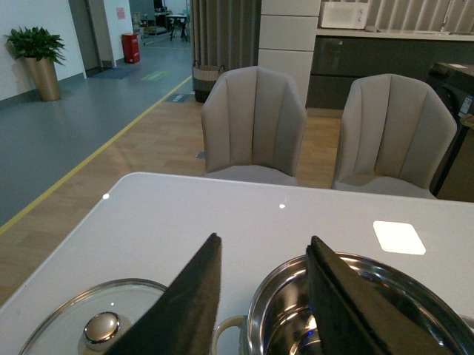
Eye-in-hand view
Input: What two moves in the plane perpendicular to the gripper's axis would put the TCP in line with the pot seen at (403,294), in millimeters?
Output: To line the gripper up with the pot seen at (403,294) in its own frame, it should move 193 millimeters right and 225 millimeters down.
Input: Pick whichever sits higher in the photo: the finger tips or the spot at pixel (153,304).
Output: The finger tips are higher in the photo.
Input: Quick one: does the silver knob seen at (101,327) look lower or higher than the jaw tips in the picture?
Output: In the picture, the silver knob seen at (101,327) appears lower than the jaw tips.
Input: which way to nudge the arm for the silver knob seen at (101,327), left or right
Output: Left, as far as I can tell.
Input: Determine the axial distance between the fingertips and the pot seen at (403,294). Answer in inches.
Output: I'd say 6.3 inches.
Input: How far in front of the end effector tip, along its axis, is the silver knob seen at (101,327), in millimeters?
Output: 154 millimeters from the fingertips.
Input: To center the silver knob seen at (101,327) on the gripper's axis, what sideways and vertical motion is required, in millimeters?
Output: The in-plane displacement from the gripper axis to the silver knob seen at (101,327) amounts to 181 millimeters left and 278 millimeters down.
